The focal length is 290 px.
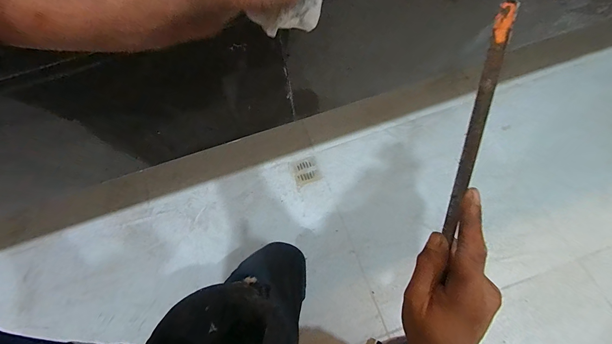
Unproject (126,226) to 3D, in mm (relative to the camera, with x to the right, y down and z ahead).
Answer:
(-599, 182, 975)

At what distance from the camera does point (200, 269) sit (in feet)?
2.99

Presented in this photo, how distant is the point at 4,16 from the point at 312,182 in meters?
0.92

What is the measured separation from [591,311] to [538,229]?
23.8 centimetres

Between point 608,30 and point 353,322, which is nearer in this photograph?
point 353,322

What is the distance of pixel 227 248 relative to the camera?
0.94m

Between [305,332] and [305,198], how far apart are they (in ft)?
1.31

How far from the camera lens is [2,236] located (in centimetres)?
102.0

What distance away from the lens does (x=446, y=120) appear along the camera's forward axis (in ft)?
3.40

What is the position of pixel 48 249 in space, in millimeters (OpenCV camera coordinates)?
(-847, 256, 959)

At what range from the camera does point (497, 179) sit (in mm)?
1118

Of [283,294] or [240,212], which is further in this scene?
[240,212]

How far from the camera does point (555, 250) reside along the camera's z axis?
859 mm

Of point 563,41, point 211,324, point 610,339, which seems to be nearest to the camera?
point 211,324

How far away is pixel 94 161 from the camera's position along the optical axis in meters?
0.33

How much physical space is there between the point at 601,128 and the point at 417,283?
52.13 inches

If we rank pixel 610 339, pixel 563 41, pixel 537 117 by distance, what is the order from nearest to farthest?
pixel 610 339, pixel 537 117, pixel 563 41

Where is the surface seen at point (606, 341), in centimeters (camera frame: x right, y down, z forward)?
(80.6, 45.4, 78.2)

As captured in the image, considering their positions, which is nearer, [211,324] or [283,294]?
[211,324]

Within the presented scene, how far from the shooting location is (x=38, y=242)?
3.189 feet

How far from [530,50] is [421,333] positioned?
65.33 inches

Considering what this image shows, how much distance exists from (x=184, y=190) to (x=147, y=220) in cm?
15.1

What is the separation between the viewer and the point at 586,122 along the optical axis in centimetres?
109.1
